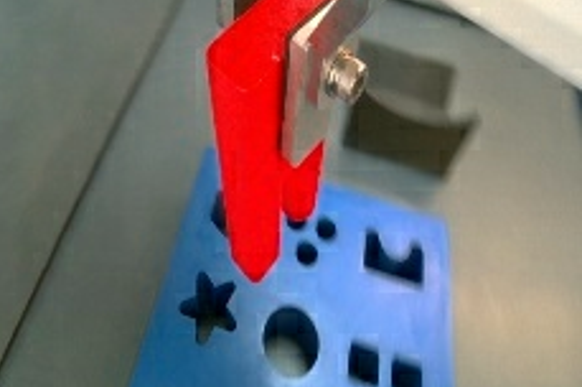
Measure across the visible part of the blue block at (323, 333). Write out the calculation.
True size ≈ 23.6 cm
Edge pixels: (148, 333), (451, 333)
Size in the image = 451 - 148 = 303 px
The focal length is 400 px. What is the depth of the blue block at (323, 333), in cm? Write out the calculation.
Depth = focal length · true size / size in the image = 400 · 23.6 / 303 = 31.2 cm
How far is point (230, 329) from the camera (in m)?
0.325
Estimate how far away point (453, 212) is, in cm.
42.2
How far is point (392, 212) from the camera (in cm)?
35.9
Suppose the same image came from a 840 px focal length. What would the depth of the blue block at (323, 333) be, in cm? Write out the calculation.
Depth = focal length · true size / size in the image = 840 · 23.6 / 303 = 65.4 cm
